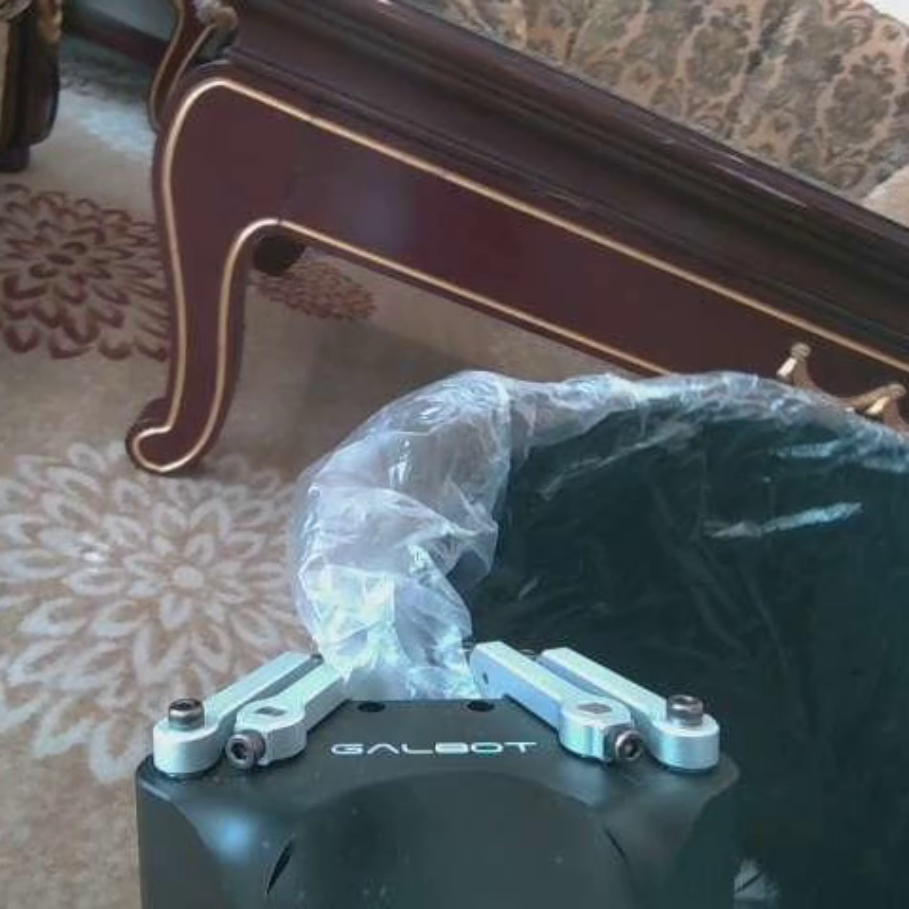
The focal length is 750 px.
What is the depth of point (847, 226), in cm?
61.0
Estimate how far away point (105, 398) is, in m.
0.893
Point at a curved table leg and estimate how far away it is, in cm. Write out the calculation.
Position in the image: (207, 324)
Opposite edges: (200, 458), (236, 98)
Span in the image = sqrt((236 - 200)^2 + (458 - 98)^2) = 362 px
Physical span ≈ 35.7 cm
Depth = focal length * physical span / span in the image = 750 * 35.7 / 362 = 74.0 cm
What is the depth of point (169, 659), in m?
0.631
